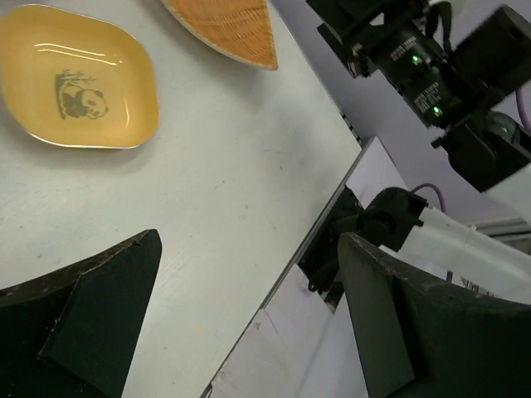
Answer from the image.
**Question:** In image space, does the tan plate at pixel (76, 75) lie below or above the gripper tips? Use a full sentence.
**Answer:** In the 2D image, the tan plate at pixel (76, 75) is above the gripper tips.

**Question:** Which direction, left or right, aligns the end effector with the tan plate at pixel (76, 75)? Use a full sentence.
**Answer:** To bring the tool in line with the tan plate at pixel (76, 75), nudge it left.

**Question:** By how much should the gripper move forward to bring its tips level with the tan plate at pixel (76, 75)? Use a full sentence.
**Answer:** For the fingertips to be even with the tan plate at pixel (76, 75), the arm must advance 24.1 centimetres.

